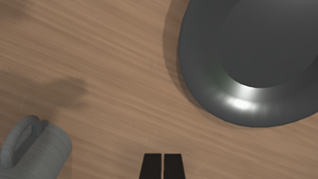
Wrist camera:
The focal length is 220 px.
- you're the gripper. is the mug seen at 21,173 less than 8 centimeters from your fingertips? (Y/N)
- N.
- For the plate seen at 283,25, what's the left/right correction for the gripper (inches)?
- Right: 4.6 inches.
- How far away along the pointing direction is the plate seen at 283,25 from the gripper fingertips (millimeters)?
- 136 millimeters.
